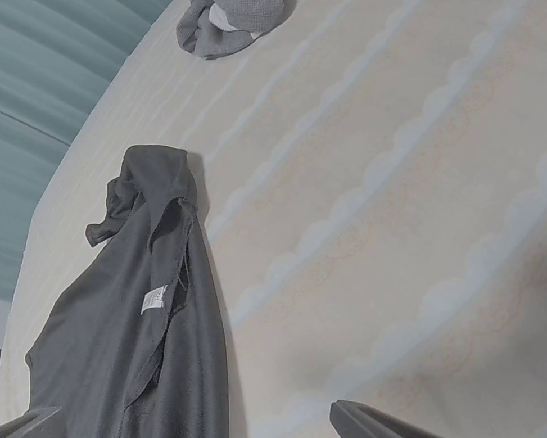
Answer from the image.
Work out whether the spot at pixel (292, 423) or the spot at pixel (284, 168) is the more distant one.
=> the spot at pixel (284, 168)
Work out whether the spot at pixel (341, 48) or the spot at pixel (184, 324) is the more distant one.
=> the spot at pixel (341, 48)
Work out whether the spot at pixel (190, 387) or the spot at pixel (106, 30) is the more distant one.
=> the spot at pixel (106, 30)
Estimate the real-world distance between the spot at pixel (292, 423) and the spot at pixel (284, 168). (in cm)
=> about 16.7 centimetres
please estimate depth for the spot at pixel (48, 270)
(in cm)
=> about 52.7 centimetres
